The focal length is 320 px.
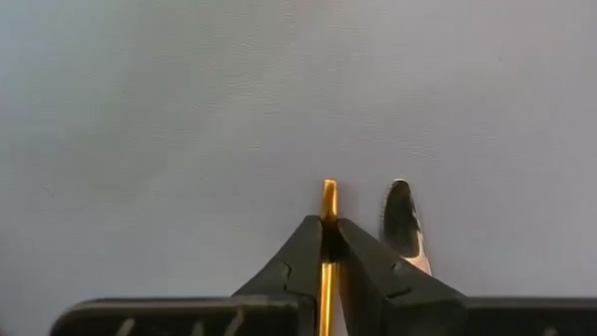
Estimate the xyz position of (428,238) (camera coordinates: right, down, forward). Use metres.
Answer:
(0.040, 0.022, 0.099)

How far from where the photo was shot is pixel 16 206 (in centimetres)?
10.9

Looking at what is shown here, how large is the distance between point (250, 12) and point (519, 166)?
3.44 inches

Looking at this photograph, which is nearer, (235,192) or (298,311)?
(298,311)

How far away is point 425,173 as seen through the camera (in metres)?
0.094

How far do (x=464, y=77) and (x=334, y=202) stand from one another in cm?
5.0

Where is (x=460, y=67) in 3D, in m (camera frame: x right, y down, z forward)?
(0.044, -0.027, 0.087)

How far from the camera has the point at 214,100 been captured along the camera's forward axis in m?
0.095

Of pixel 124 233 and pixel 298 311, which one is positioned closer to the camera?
pixel 298 311

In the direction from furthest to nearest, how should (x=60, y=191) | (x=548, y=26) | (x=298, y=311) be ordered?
(x=60, y=191), (x=548, y=26), (x=298, y=311)

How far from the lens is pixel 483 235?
0.097m

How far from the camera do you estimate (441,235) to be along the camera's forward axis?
0.098 m

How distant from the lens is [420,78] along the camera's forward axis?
88 mm

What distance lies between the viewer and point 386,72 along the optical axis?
8.9cm

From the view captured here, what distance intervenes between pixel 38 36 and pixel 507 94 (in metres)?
0.135

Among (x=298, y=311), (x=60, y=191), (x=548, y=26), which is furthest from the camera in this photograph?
(x=60, y=191)

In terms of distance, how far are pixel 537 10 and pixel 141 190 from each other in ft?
0.404

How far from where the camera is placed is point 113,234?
108mm

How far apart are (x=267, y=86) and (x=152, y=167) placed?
44 mm

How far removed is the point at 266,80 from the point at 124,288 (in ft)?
0.291

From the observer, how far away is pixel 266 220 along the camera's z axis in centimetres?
10.2

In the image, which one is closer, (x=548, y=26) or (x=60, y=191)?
(x=548, y=26)

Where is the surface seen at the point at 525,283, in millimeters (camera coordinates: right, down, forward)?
(72, 36, 100)
